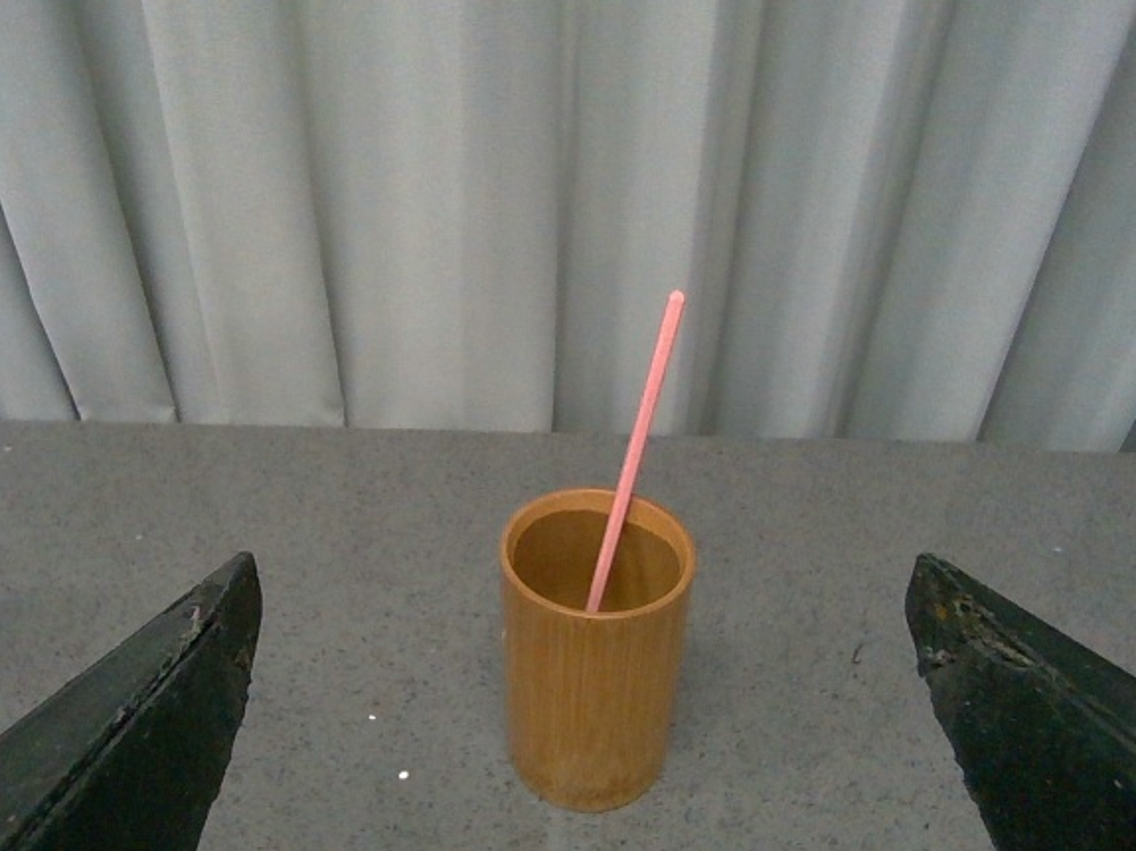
For the cylindrical bamboo holder located at (595, 686), the width is 0.074 m.
The maximum extent of the cylindrical bamboo holder located at (595, 686) is roughly 0.149 m.
In camera coordinates, the cylindrical bamboo holder located at (595, 686) has a depth of 0.322 m.
